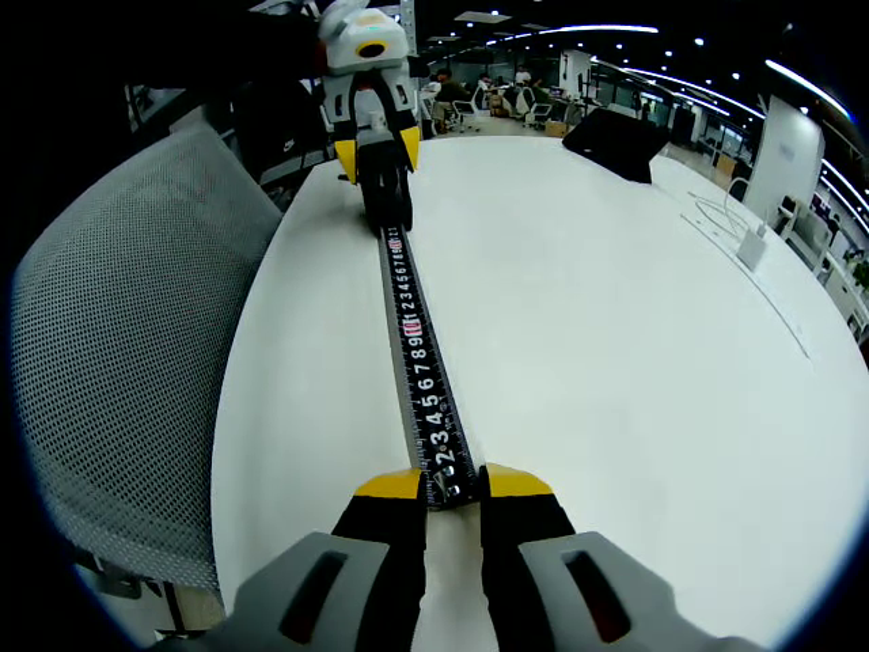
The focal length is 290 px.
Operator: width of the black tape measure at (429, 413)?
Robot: 0.027m.
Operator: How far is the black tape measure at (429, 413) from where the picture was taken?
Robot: 0.138m.
